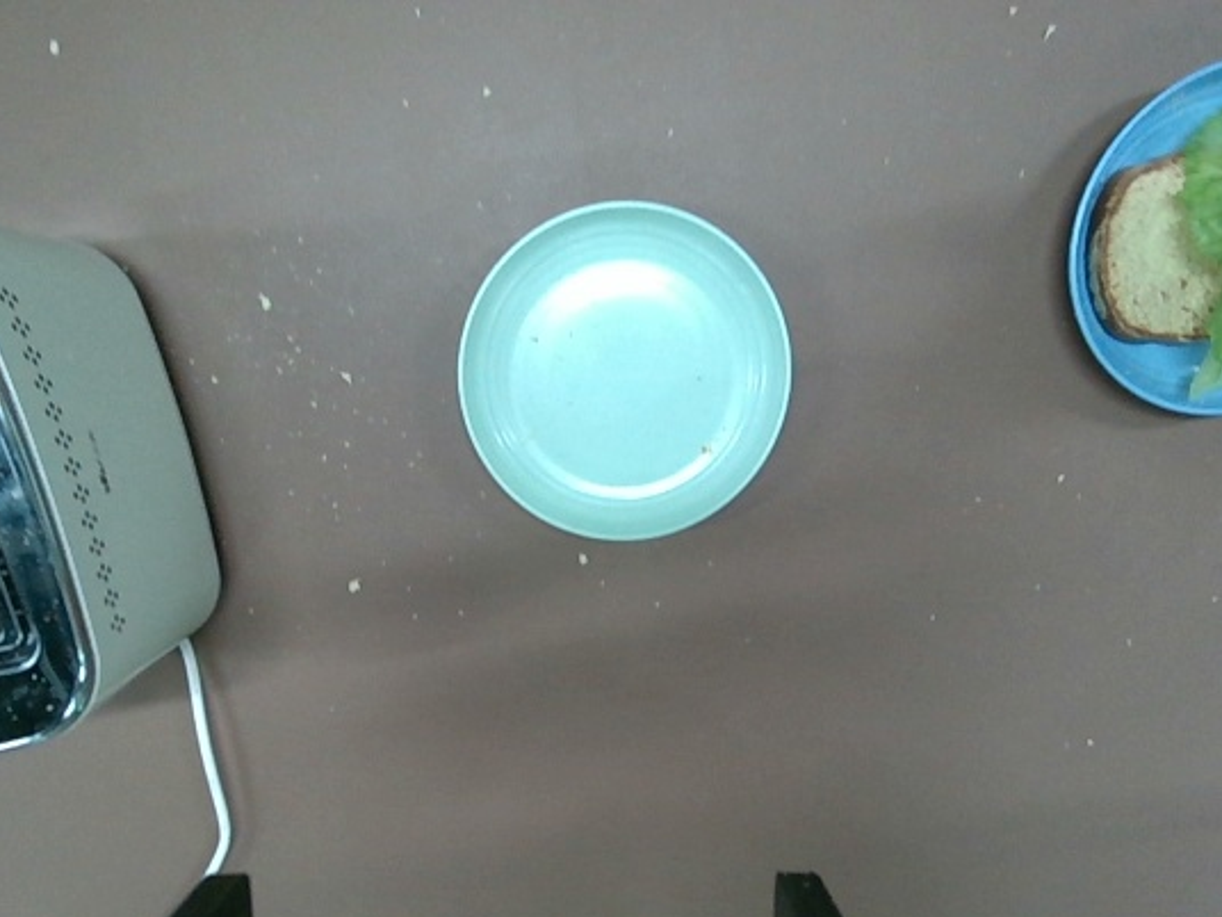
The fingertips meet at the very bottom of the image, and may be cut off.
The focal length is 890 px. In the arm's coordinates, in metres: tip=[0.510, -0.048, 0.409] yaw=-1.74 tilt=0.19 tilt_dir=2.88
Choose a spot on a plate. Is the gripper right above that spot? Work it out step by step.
Plate: at (623, 347)
Going straight down, the gripper lands at: (566, 479)
Offset right in the picture ≈ 0.036 m
Offset up in the picture ≈ 0.079 m
Picture right, in the arm's axes = (cos(yaw), sin(yaw)) = (cos(-1.74), sin(-1.74)) = (-0.168, -0.986)
Picture up, in the arm's axes = (-sin(yaw), cos(yaw)) = (0.986, -0.168)
Move = offset right * picture right + offset up * picture up = 0.036 * (-0.168, -0.986) + 0.079 * (0.986, -0.168) = (0.072, -0.049) m
Target = tip + move = (0.510, -0.048) + (0.072, -0.049) = (0.582, -0.097) m
Length of the move = sqrt(0.072^2 + (-0.049)^2) = 0.087 m
Lined up (within 0.02 m)? 0.087 >= 0.02, so no
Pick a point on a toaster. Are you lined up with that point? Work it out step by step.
Toaster: at (26, 546)
Going straight down, the gripper lands at: (566, 479)
Offset right in the picture ≈ -0.237 m
Offset up in the picture ≈ 0.007 m (measured in the arm's xy plane; from this camera angle, the point appears below the landing spot)
Picture right, in the arm's axes = (cos(yaw), sin(yaw)) = (cos(-1.74), sin(-1.74)) = (-0.168, -0.986)
Picture up, in the arm's axes = (-sin(yaw), cos(yaw)) = (0.986, -0.168)
Move = offset right * picture right + offset up * picture up = -0.237 * (-0.168, -0.986) + 0.007 * (0.986, -0.168) = (0.047, 0.233) m
Target = tip + move = (0.510, -0.048) + (0.047, 0.233) = (0.557, 0.185) m
Length of the move = sqrt(0.047^2 + 0.233^2) = 0.238 m
Lined up (within 0.02 m)? 0.238 >= 0.02, so no
